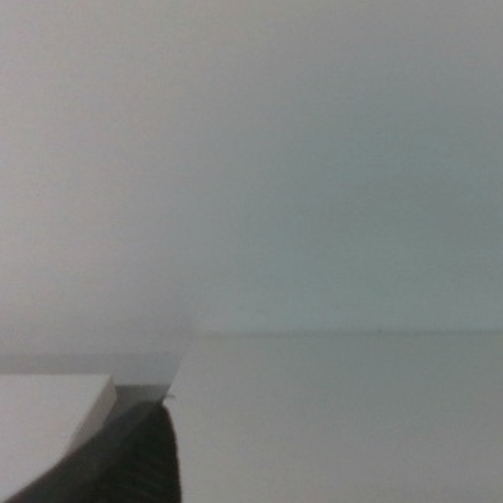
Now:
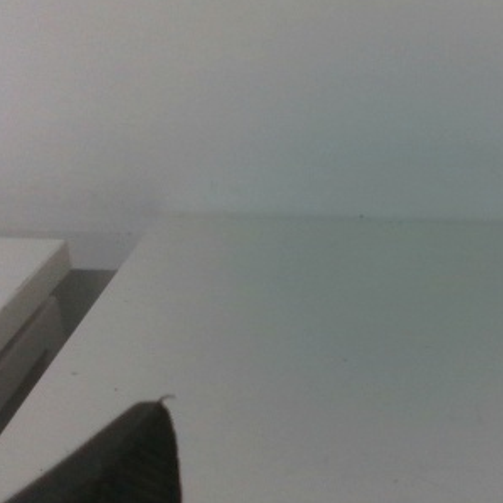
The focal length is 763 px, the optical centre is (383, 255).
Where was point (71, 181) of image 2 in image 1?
[116, 311]
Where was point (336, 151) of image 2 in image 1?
[356, 275]
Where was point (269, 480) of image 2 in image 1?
out of view
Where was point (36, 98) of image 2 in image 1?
[81, 244]
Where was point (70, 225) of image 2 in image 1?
[116, 348]
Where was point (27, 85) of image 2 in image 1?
[73, 233]
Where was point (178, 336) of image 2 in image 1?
[223, 483]
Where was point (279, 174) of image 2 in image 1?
[304, 297]
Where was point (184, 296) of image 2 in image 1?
[226, 434]
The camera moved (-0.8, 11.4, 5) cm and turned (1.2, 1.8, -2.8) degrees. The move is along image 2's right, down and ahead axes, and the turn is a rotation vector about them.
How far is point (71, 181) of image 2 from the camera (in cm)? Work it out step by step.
Match in image 1: (116, 311)
Lens distortion: small
Corrected for the turn = (116, 311) rotated by (-1.2, -1.8, 2.8) degrees = (85, 314)
Parallax in y = 314 - 181 = 133 px
Pixels from centre = 314 - 255 = 59 px
Depth = (focal length * move down - pixels from centre * move ahead) / parallax = (763 * 11.4 - 59 * 5) / 133 = (8698.2 - 295) / 133 = 8403.2 / 133 = 63.2 cm
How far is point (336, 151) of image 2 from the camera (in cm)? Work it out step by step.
Match in image 1: (356, 275)
Lens distortion: small
Corrected for the turn = (356, 275) rotated by (-1.2, -1.8, 2.8) degrees = (331, 289)
Parallax in y = 289 - 151 = 138 px
Pixels from centre = 289 - 255 = 34 px
Depth = (focal length * move down - pixels from centre * move ahead) / parallax = (763 * 11.4 - 34 * 5) / 138 = (8698.2 - 170) / 138 = 8528.2 / 138 = 61.8 cm
